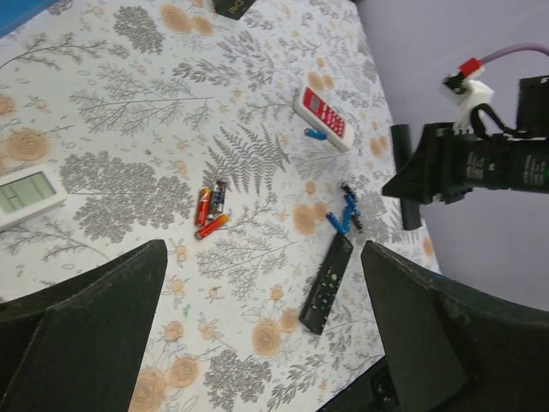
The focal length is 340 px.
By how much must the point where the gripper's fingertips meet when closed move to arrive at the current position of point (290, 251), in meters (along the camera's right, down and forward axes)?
(0.032, 0.039, 0.302)

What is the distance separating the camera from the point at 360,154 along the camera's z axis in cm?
62.6

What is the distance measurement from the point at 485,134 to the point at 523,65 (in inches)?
13.65

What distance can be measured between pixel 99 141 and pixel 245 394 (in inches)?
11.86

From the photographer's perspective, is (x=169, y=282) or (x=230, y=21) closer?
(x=169, y=282)

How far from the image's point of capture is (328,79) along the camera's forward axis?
24.48 inches

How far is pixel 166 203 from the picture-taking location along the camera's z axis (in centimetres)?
35.6

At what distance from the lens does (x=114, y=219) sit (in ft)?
1.042

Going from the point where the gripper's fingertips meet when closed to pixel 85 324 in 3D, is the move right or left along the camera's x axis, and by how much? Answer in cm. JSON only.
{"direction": "left", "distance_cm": 4.5}

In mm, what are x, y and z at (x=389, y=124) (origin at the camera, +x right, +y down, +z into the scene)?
(267, -184, 734)

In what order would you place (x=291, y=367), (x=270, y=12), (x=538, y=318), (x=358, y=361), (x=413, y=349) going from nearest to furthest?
(x=538, y=318), (x=413, y=349), (x=291, y=367), (x=358, y=361), (x=270, y=12)

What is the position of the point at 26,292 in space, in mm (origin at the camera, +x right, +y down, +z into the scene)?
(-190, 65, 261)

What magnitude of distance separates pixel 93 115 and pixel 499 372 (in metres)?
0.365

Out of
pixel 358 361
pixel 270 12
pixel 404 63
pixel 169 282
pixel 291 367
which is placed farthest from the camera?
pixel 404 63

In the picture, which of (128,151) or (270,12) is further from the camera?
(270,12)

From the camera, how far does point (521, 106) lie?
0.336m

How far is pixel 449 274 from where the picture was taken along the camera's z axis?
2.454 ft

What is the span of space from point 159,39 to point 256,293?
32.7cm

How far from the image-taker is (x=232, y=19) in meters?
0.494

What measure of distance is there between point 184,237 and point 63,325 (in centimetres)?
28.7

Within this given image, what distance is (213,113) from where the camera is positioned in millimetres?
427

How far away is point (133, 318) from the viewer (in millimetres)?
114

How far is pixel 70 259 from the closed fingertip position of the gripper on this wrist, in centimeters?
21.8

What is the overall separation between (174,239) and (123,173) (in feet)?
0.273

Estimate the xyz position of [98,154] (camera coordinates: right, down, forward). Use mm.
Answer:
(-164, -52, 323)

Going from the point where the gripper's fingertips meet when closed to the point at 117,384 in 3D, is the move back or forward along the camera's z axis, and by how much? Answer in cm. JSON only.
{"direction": "back", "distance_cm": 4.6}
